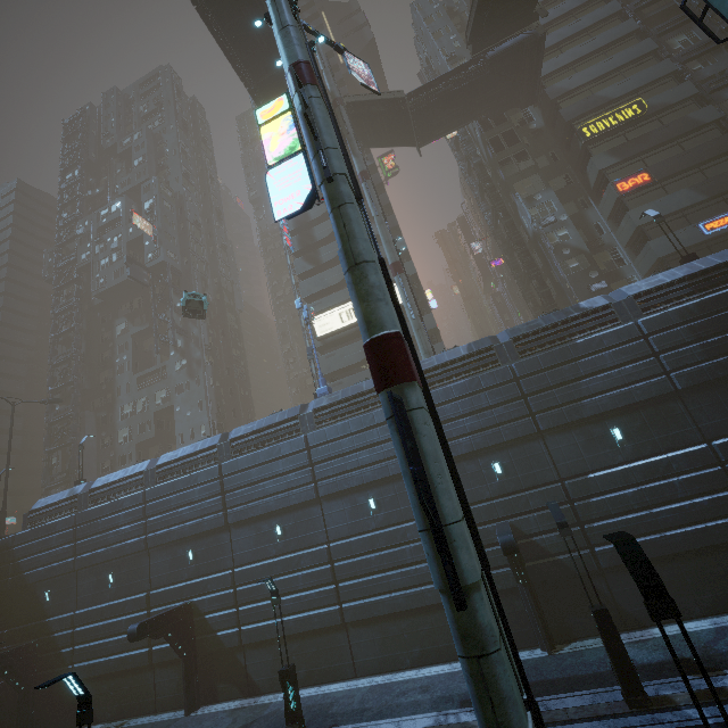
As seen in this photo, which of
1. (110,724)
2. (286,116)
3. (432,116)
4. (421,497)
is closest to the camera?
(421,497)

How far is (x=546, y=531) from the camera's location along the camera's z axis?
16.4 metres

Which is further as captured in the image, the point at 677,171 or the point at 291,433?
the point at 677,171

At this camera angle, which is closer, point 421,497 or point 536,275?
point 421,497

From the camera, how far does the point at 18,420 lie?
5681cm

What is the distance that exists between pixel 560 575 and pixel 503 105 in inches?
1533

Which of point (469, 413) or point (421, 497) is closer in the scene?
point (421, 497)

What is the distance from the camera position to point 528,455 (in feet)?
57.4

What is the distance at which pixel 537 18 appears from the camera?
29.4 metres

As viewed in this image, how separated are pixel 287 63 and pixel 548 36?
38798 millimetres

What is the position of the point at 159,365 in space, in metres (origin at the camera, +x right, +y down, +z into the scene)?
(-25.66, 0.21, 45.75)

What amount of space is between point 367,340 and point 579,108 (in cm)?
3792

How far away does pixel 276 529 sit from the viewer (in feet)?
66.6

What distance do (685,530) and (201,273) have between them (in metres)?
54.2

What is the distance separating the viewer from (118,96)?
65312mm

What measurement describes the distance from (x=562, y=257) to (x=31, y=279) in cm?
8555

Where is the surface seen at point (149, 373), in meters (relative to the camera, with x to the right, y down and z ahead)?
(-27.34, 1.23, 46.41)

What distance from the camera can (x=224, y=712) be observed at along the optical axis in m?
17.6

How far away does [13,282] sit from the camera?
211ft

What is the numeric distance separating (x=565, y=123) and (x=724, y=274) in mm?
22544

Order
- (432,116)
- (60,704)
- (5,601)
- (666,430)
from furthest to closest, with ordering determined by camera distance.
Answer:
(432,116), (5,601), (60,704), (666,430)

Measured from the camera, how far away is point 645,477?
15664 mm

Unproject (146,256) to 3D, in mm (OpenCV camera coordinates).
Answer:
(-28519, -14073, 47656)
